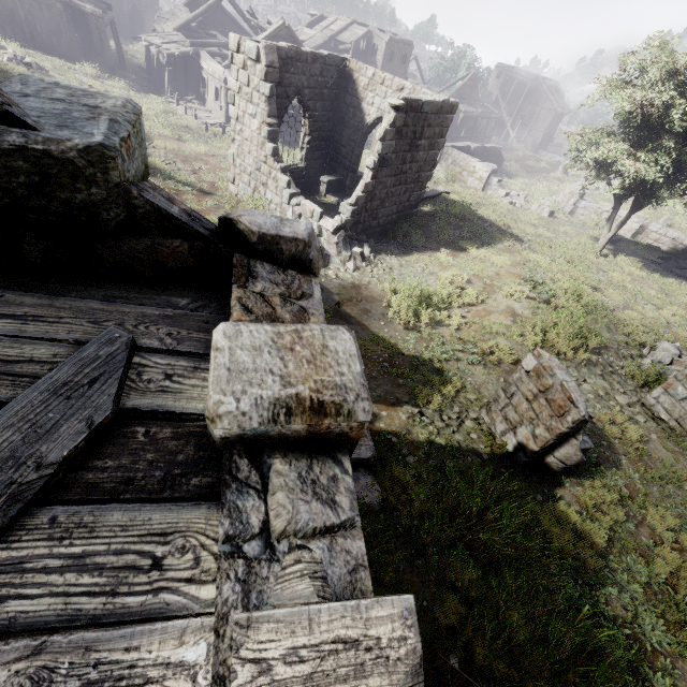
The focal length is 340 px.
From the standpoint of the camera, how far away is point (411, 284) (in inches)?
424

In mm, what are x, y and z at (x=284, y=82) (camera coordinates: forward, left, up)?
(13469, 2294, 10249)

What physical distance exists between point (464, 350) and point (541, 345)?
6.83ft

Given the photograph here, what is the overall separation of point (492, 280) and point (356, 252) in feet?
15.9

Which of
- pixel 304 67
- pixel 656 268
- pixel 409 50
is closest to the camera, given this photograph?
pixel 304 67

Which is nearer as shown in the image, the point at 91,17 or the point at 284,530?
the point at 284,530

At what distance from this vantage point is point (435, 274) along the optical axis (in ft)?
41.0

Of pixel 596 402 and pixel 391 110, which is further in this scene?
pixel 391 110

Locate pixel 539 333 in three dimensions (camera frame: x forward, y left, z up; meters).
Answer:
(9.15, -5.22, 0.27)

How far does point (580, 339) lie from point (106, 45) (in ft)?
112

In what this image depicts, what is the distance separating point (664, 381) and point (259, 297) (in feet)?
35.4

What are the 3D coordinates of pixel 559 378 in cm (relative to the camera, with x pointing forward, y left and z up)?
(545, -343, -55)

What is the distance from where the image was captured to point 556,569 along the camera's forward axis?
15.3 feet

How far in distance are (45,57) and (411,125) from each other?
26238 mm

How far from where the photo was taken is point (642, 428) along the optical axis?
7570 millimetres

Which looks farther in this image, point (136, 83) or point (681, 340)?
point (136, 83)

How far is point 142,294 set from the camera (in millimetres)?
2217

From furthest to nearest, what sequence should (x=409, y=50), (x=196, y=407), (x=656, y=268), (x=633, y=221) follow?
(x=409, y=50) → (x=633, y=221) → (x=656, y=268) → (x=196, y=407)

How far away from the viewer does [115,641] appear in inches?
41.7

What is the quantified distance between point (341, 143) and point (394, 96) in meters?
6.63

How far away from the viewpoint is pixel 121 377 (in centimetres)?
168

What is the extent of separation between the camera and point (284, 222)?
99.3 inches

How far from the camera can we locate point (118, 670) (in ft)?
3.36
